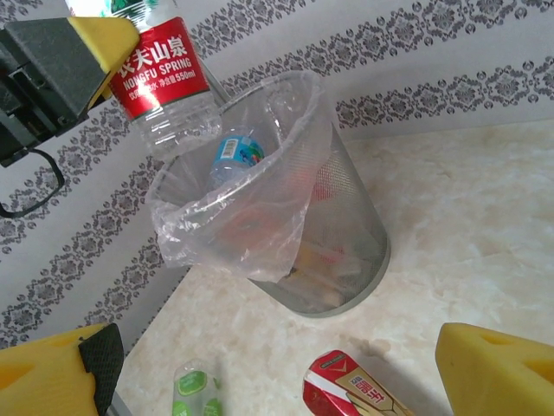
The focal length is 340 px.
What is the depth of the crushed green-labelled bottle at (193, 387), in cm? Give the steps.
Physical span ~ 6.7 cm
Edges: (174, 387), (219, 387)
Apparent span = 219 - 174 = 45 px
Distance = focal length * physical span / apparent span = 340 * 6.7 / 45 = 50.6 cm
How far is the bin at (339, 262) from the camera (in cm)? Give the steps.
Physical span ~ 25.6 cm
Edges: (164, 258), (356, 172)
Apparent span = sqrt((356 - 164)**2 + (258 - 172)**2) = 210 px
Distance = focal length * physical span / apparent span = 340 * 25.6 / 210 = 41.4 cm
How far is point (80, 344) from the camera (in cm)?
7.6
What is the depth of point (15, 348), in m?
0.075
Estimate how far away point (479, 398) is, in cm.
7.6
